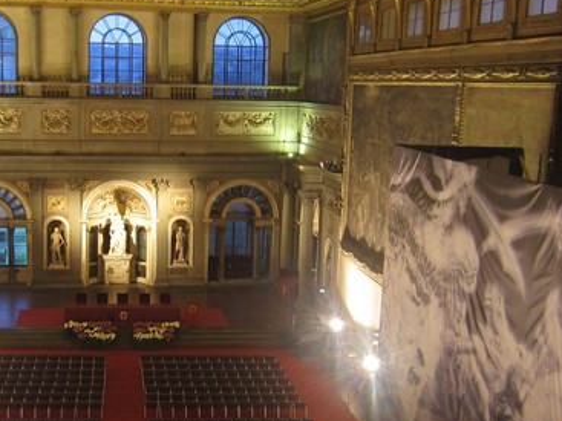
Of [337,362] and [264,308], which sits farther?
[264,308]

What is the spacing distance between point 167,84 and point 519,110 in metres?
18.1

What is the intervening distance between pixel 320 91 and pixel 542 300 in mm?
21048

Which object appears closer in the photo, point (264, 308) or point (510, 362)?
point (510, 362)

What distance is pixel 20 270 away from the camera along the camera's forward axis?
29532 millimetres

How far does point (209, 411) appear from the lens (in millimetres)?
20065

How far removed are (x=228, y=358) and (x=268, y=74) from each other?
1236 centimetres

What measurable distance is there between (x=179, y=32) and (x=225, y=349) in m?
12.3

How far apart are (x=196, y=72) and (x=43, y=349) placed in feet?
40.5

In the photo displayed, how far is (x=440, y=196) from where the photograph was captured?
10.8m

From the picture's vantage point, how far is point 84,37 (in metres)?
29.7

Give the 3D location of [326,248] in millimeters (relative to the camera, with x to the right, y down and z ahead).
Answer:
(1427, 1263, 26417)

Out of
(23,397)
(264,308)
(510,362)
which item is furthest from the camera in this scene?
(264,308)

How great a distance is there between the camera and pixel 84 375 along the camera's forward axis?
70.6 feet

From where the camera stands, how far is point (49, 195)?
29.4 metres

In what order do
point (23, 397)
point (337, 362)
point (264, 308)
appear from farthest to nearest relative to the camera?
point (264, 308) > point (337, 362) > point (23, 397)

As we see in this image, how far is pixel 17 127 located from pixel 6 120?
1.55 ft

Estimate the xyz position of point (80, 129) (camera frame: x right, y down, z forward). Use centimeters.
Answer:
(-748, -304, 2935)

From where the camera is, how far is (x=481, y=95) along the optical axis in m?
15.5

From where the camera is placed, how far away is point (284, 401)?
20.5 m

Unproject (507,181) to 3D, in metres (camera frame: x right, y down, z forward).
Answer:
(2.38, -0.29, 9.07)

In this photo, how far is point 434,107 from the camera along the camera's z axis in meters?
17.7

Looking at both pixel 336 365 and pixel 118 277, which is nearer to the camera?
pixel 336 365
